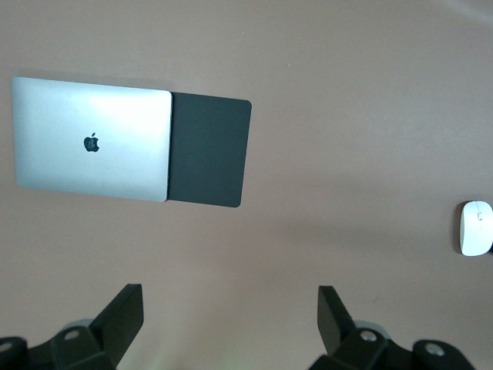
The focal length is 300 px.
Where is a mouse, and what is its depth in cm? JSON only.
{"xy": [476, 228], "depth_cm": 56.9}
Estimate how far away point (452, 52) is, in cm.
54.1
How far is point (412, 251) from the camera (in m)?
0.61
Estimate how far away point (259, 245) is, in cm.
61.1
